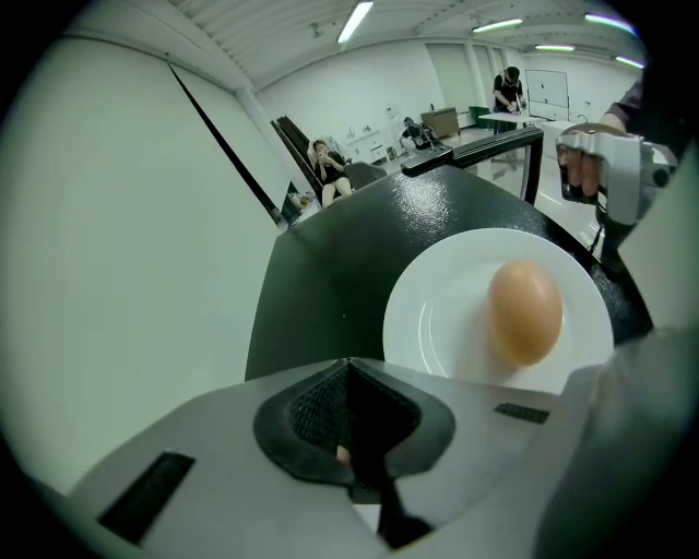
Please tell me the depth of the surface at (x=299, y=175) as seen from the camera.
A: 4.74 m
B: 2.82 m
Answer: B
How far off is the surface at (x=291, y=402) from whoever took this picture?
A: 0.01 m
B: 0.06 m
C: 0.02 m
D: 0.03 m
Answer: B
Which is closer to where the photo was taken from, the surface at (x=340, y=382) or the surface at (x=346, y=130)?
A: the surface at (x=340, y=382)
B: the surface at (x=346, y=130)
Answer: A
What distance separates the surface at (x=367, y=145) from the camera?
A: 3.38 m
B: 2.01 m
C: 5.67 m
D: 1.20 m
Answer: A
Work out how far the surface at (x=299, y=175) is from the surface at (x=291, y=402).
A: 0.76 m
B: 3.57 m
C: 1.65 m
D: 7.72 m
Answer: B
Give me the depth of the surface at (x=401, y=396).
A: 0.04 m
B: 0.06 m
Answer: B
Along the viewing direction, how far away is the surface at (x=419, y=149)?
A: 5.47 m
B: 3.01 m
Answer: B
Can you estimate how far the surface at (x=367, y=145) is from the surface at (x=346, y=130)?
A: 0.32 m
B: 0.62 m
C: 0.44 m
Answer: B
